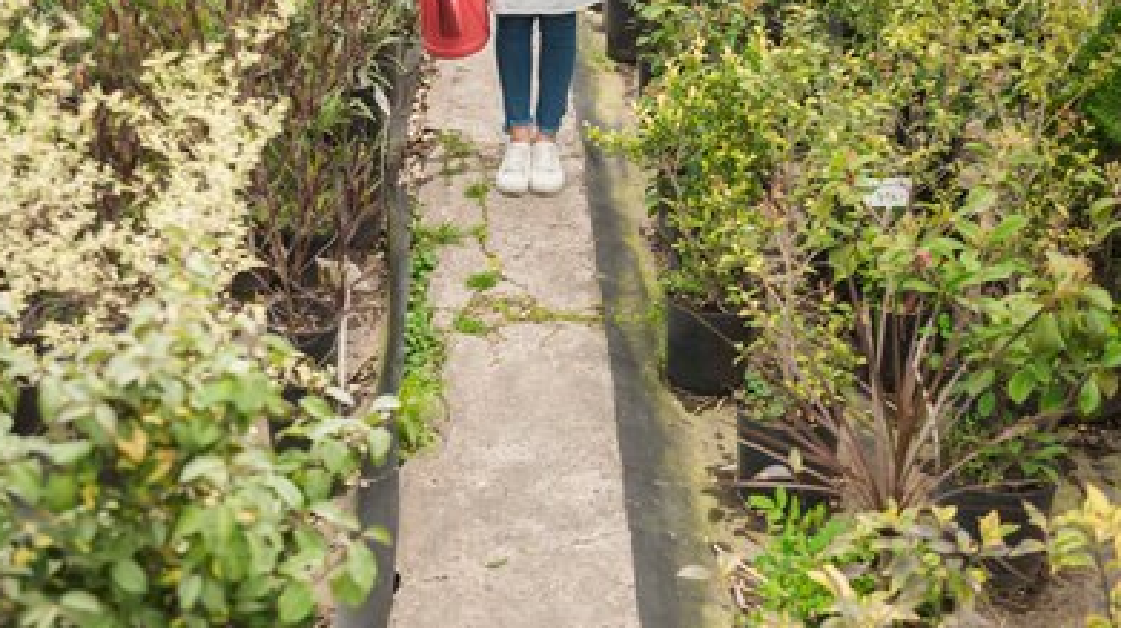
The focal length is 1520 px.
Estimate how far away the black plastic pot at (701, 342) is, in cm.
385.5
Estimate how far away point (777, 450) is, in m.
3.418
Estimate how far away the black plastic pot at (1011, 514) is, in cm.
323.4
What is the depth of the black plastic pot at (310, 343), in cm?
380.1
